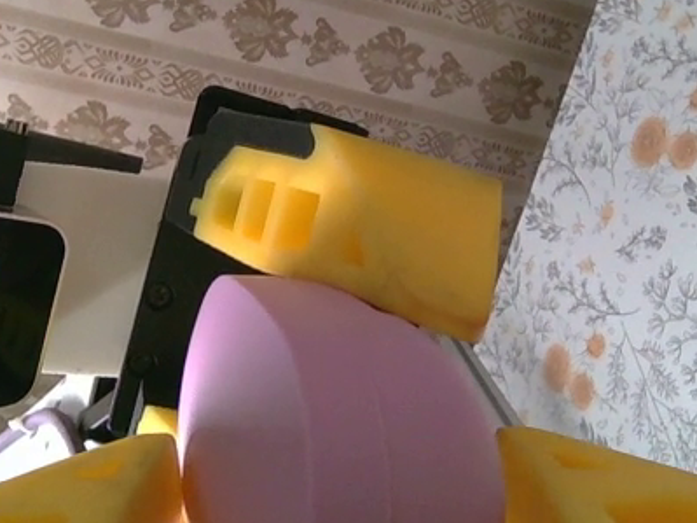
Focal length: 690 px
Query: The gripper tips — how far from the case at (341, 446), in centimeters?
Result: Approximately 2.5 cm.
